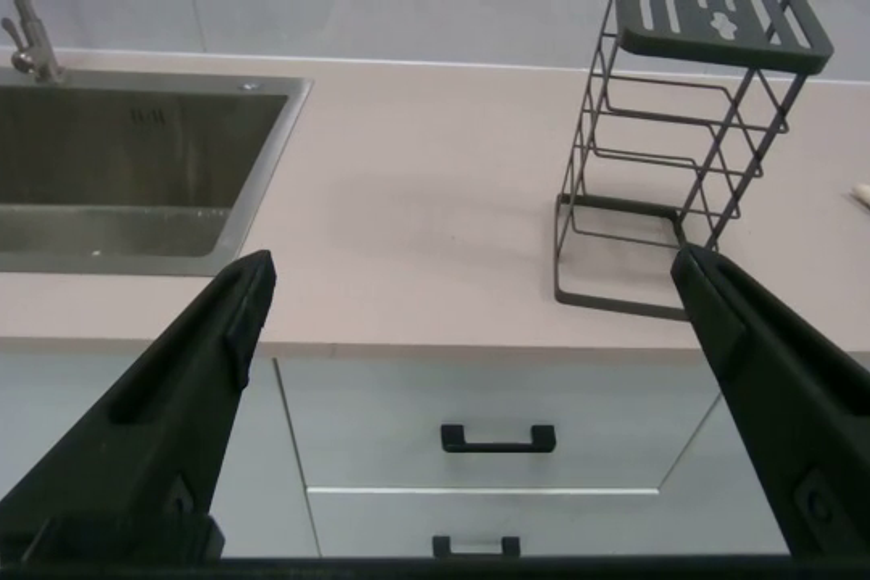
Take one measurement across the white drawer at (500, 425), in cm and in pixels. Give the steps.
Real span: about 35.8 cm
Opposite edges: (291, 423), (697, 428)
Span in pixels = sqrt((697 - 291)^2 + (428 - 423)^2) = 406 px
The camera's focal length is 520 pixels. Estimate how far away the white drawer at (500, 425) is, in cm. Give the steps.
Distance = focal length * real span / span in pixels = 520 * 35.8 / 406 = 45.9 cm
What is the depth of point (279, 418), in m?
0.433
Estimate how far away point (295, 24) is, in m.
0.742
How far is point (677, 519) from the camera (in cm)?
60.8
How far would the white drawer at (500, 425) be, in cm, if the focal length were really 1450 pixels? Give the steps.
Distance = focal length * real span / span in pixels = 1450 * 35.8 / 406 = 127.9 cm
